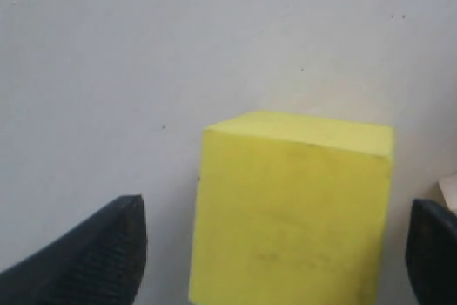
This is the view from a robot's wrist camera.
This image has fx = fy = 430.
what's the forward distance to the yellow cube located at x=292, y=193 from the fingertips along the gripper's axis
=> 0.8 cm.
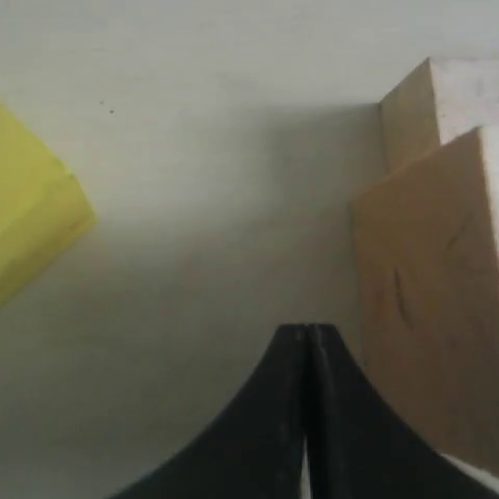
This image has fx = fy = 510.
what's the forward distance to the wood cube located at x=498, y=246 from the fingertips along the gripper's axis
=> 0.5 cm.
